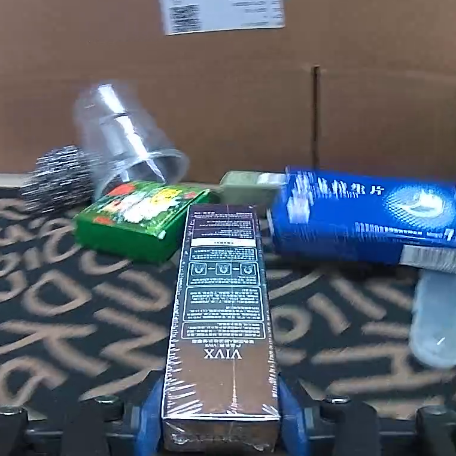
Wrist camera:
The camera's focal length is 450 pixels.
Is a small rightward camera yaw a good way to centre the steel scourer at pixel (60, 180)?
no
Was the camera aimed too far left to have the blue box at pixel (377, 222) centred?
yes
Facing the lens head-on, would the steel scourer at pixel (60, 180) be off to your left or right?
right
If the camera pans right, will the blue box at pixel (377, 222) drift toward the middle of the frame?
yes
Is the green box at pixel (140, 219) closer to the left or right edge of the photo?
left
